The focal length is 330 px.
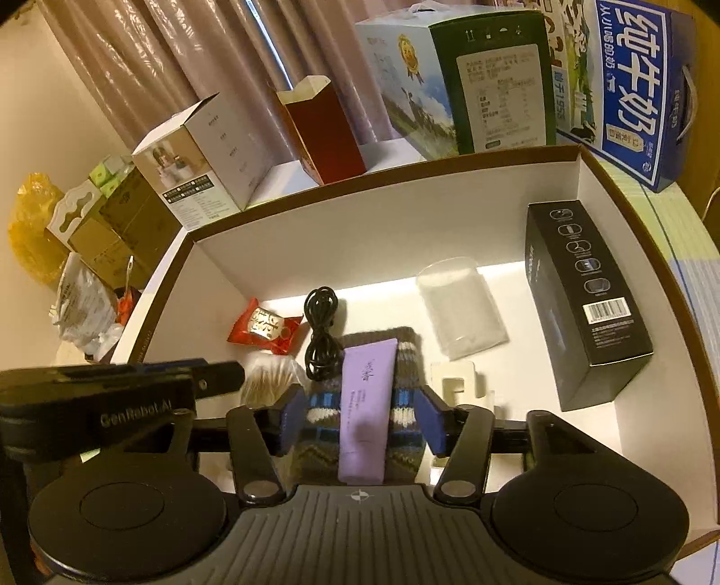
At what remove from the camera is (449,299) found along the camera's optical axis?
0.282 meters

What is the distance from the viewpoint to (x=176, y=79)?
1015 mm

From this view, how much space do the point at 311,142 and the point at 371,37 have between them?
17.5 centimetres

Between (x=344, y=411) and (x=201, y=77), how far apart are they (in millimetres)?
1478

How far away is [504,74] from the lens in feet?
0.758

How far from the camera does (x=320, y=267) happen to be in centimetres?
30.6

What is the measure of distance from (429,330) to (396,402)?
0.075m

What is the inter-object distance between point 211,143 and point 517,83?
415mm

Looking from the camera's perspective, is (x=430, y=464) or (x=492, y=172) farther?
(x=492, y=172)

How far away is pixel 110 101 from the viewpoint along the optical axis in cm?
110.6

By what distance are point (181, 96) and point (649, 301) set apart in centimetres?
161.5

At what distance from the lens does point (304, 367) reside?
0.293 m

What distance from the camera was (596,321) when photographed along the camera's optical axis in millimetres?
148

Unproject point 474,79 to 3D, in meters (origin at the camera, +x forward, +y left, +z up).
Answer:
(0.235, -0.102, 0.206)

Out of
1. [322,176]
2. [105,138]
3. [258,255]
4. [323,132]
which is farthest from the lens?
[105,138]

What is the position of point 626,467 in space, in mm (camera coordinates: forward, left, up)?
(51, -59, -34)

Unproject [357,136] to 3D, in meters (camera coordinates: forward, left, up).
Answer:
(1.295, 0.010, 0.748)

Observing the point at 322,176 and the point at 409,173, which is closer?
the point at 409,173

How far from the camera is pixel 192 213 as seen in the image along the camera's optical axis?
50.3cm

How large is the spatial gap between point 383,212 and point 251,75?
1.261 meters

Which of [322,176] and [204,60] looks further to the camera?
[204,60]

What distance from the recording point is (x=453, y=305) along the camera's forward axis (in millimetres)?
278

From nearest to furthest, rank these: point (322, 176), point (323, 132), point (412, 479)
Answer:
point (412, 479), point (323, 132), point (322, 176)
